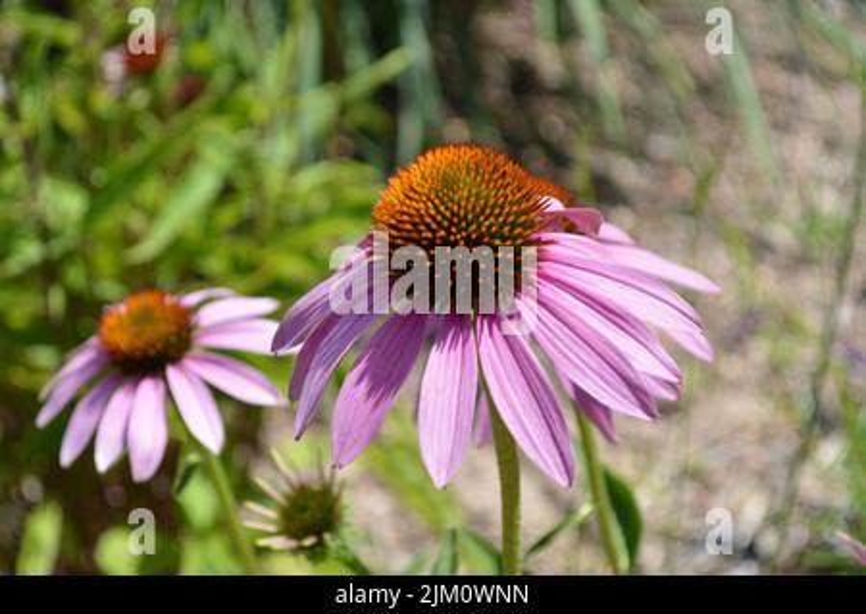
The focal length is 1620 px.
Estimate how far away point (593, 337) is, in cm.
30.8
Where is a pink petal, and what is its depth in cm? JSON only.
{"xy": [524, 399], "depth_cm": 30.1}
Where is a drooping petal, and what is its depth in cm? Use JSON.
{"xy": [634, 305], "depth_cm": 31.3}
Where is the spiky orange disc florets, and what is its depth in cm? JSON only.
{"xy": [460, 201], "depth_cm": 33.4}
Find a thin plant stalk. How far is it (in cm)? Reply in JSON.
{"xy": [507, 491], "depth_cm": 31.1}
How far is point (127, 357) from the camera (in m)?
0.40
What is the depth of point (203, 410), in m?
0.37
